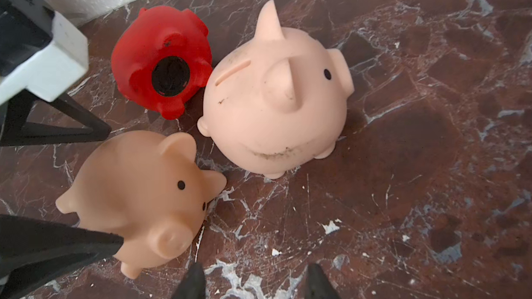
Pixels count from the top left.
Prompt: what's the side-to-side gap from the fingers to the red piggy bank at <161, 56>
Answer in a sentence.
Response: The left/right displacement of the red piggy bank at <161, 56> relative to the tool tip is 0.10 m left.

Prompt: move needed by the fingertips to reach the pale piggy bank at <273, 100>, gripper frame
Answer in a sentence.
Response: To bring the fingertips to the pale piggy bank at <273, 100>, the gripper must move 0.01 m right, 0.01 m up and 0.10 m forward.

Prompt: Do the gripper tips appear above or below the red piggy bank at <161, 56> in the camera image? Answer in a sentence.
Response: In the camera image, the gripper tips are below the red piggy bank at <161, 56>.

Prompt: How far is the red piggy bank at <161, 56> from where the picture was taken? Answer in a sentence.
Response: The z-distance from the camera to the red piggy bank at <161, 56> is 0.30 m.

